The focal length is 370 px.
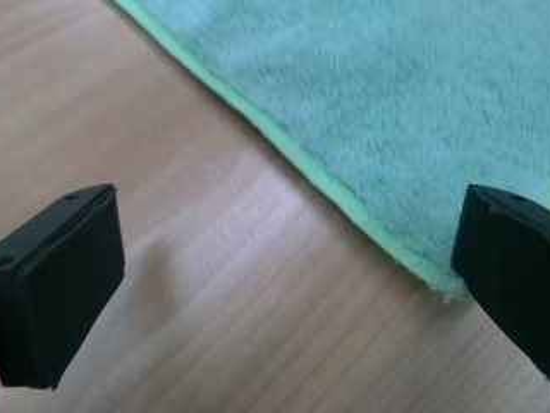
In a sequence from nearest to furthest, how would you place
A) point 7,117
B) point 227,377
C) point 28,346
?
point 28,346 → point 227,377 → point 7,117

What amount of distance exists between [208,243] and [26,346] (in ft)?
0.194

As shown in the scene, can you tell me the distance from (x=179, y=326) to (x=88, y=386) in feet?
0.094

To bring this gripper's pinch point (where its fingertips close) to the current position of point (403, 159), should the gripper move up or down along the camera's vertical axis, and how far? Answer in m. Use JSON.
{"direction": "up", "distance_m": 0.022}

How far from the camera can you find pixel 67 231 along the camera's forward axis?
7.0 cm

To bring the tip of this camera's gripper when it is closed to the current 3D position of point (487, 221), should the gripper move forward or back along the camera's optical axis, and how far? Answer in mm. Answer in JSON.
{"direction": "back", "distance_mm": 29}

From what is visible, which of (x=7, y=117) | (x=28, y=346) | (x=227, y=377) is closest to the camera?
(x=28, y=346)

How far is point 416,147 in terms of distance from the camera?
0.418 feet

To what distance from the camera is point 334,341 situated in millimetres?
106

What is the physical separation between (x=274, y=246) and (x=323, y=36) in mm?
84

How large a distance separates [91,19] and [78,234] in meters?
0.110

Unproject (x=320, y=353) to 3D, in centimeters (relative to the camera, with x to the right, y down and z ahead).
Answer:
(1.3, 4.1, 10.5)

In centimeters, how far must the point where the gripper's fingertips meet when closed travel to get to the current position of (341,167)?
2.7

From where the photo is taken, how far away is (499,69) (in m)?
0.140

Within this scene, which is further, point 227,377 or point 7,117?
point 7,117

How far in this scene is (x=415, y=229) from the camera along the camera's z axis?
0.386ft

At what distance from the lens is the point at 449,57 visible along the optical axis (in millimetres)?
141

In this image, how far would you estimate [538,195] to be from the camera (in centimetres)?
12.3

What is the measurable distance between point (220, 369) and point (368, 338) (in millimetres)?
42

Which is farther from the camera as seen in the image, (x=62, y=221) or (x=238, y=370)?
(x=238, y=370)

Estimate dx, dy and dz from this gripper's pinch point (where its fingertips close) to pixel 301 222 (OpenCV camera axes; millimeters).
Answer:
(1, -1, 5)

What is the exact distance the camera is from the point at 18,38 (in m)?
0.137

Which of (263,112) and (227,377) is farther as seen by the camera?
(263,112)

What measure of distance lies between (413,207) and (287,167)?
0.042 m

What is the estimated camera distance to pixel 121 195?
0.387 ft

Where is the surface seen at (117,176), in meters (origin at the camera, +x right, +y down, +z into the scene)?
(-0.052, -0.010, 0.120)

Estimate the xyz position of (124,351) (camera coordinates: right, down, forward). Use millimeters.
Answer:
(-42, 41, 103)
